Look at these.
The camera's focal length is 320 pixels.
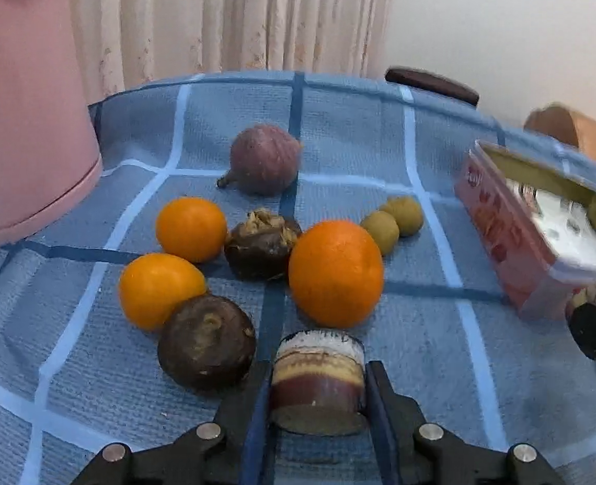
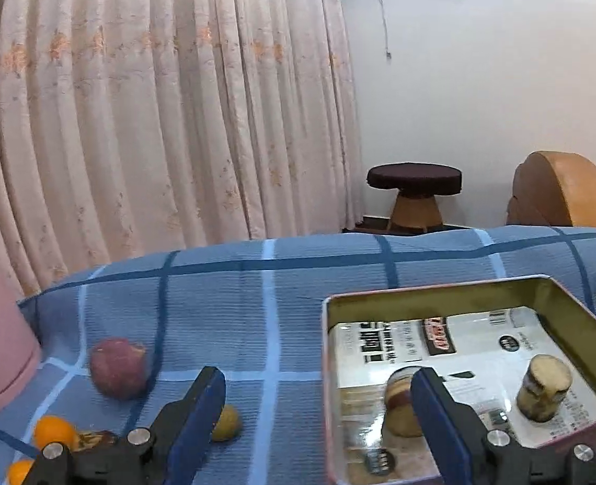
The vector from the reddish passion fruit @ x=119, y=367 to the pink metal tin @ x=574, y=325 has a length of 34.7cm.
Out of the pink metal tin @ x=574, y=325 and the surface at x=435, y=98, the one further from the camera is the surface at x=435, y=98.
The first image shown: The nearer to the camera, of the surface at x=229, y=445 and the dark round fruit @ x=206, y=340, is the surface at x=229, y=445.
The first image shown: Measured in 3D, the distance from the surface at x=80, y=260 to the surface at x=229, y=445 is 15.8cm.
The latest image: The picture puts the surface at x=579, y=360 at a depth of 16.4cm.
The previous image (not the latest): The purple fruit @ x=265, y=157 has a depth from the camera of 19.8cm.
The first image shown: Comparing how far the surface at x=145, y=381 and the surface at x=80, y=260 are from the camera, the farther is the surface at x=80, y=260.
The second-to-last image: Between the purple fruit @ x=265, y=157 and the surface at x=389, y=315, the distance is 12.0cm.
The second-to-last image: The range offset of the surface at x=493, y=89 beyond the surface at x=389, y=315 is 173.8cm.
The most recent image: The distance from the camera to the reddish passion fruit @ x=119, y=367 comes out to 19.6cm.
